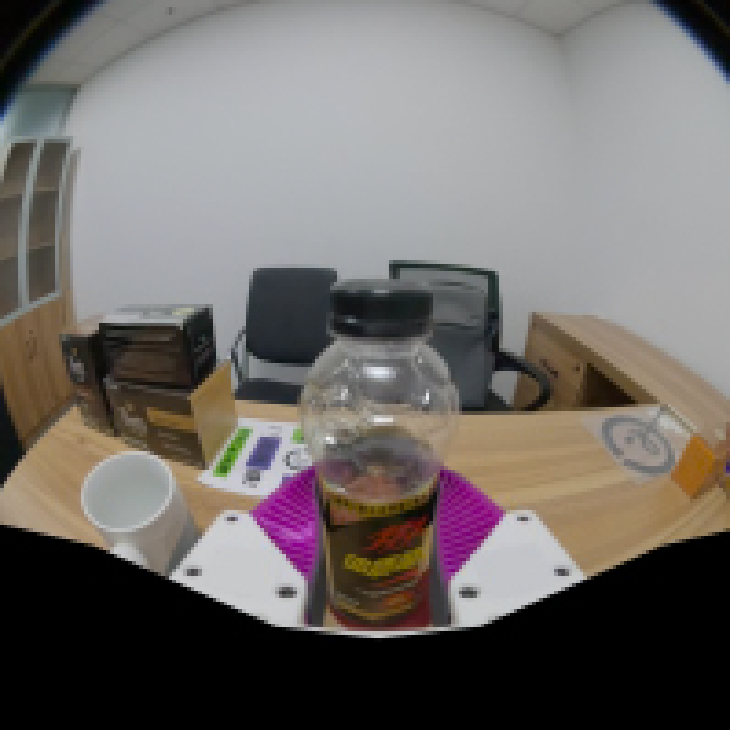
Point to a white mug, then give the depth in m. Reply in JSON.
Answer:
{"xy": [130, 504], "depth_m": 0.199}

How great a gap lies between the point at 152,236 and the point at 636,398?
2.135 metres

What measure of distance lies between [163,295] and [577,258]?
7.469 ft

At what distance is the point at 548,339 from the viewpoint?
3.387 feet

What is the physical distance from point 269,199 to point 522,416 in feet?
4.572

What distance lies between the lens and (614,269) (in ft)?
3.584

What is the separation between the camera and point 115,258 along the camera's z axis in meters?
1.382

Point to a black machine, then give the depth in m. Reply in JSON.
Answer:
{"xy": [152, 350], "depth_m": 0.274}

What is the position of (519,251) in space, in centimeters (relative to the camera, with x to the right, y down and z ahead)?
(76.5, -56.0, 139.3)

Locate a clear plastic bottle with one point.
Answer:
(379, 453)

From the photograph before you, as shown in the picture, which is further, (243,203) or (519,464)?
(243,203)

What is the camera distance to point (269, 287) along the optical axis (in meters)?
1.229

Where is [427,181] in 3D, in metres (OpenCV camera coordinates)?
(0.279, -0.838, 1.277)

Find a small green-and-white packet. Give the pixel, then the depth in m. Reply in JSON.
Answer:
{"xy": [243, 460], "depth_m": 0.346}

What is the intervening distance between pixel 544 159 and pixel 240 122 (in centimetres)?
155.5

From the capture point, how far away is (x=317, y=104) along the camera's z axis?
1119mm

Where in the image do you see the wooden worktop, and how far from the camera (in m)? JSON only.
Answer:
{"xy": [592, 497], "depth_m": 0.281}

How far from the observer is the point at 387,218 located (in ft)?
4.433

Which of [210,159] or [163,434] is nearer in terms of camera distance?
[163,434]

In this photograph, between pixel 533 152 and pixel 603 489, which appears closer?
pixel 603 489

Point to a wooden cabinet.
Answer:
(20, 276)

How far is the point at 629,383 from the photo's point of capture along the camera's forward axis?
591 millimetres

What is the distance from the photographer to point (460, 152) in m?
1.210
